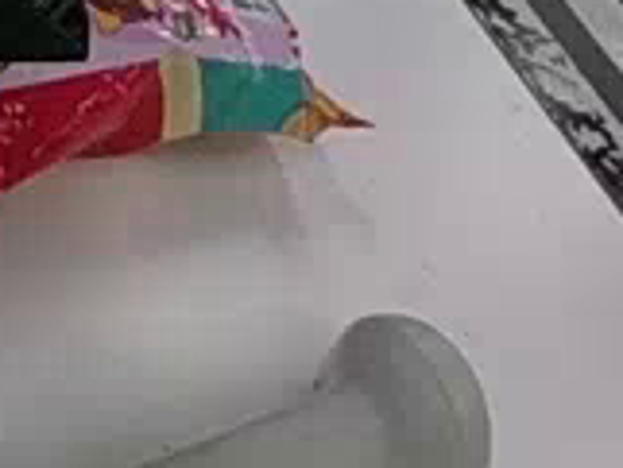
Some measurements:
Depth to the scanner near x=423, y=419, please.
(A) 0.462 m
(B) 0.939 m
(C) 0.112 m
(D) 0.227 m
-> D
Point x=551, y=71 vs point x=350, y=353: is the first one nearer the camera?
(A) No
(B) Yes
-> A
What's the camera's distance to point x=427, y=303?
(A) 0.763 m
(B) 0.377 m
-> B
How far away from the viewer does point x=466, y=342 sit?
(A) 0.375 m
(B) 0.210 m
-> A
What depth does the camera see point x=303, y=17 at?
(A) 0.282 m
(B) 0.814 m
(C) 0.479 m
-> C
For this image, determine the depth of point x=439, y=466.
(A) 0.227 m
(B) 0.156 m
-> A
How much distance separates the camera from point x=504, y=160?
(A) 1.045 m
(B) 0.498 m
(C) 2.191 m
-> B
